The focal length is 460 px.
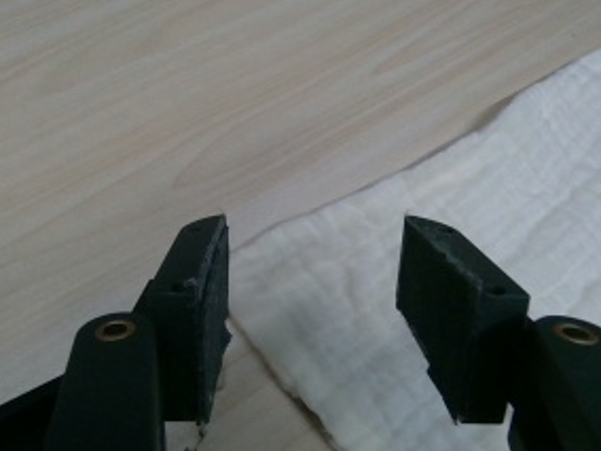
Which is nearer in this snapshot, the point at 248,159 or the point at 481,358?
the point at 481,358

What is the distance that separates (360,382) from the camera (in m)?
0.14

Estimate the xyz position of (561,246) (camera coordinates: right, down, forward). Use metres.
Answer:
(0.094, 0.008, 0.170)

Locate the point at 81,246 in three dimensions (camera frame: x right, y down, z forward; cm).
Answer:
(-7.4, 0.7, 15.1)

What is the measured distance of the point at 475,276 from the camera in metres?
0.08

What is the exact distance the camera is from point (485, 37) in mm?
219

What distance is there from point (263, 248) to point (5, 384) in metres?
0.09

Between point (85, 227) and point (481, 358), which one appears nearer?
point (481, 358)

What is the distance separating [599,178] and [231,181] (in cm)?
14.4

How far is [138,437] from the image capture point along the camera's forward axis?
0.05 meters

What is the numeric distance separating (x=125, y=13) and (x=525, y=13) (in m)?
0.19

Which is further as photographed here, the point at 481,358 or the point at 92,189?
the point at 92,189

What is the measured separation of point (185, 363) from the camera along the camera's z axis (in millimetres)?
74

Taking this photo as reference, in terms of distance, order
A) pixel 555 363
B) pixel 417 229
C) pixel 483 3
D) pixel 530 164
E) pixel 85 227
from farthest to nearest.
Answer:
1. pixel 483 3
2. pixel 530 164
3. pixel 85 227
4. pixel 417 229
5. pixel 555 363

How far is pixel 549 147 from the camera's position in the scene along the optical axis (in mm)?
192

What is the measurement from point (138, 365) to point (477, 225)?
141 millimetres

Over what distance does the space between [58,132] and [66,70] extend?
0.106ft

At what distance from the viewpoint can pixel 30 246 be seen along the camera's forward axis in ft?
0.49

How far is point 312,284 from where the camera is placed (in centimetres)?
15.3

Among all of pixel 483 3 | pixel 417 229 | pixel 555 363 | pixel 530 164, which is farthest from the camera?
pixel 483 3

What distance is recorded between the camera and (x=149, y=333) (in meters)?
0.07

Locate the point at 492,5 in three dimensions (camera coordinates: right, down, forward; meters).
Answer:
(0.094, -0.109, 0.231)

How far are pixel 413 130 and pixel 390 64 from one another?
0.121ft
